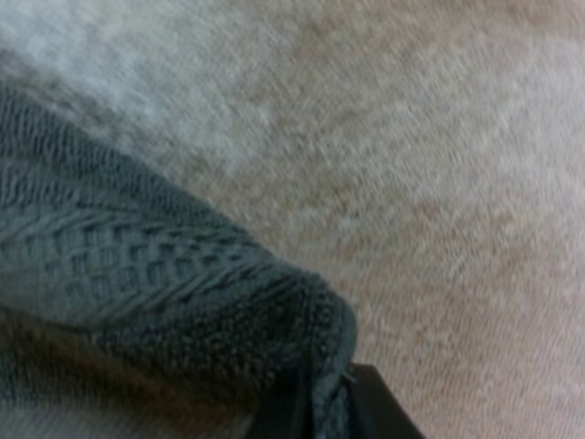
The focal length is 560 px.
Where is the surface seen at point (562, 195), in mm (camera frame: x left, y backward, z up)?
(-85, -181, 11)

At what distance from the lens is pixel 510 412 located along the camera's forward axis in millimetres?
186

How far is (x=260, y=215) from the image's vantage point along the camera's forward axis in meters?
0.16

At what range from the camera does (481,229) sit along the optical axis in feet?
0.58

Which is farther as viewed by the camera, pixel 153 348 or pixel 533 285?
pixel 533 285

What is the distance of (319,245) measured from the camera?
16.6cm

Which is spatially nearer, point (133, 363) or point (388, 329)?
point (133, 363)

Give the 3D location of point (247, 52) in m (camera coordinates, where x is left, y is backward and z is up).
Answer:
(0.014, -0.156, 0.049)

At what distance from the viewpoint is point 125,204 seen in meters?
0.13

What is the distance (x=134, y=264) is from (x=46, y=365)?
0.04 metres

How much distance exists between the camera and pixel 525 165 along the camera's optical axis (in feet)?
0.58

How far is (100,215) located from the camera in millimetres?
127

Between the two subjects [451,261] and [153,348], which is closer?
[153,348]

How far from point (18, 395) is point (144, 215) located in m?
0.05

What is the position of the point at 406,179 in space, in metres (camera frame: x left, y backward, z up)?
(-0.033, -0.170, 0.015)

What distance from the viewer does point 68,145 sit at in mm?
136

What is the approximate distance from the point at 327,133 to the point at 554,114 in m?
0.07

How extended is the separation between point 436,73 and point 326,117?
36 millimetres

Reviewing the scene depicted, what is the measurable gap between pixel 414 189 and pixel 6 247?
0.11 m

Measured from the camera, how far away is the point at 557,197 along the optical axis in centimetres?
18.1
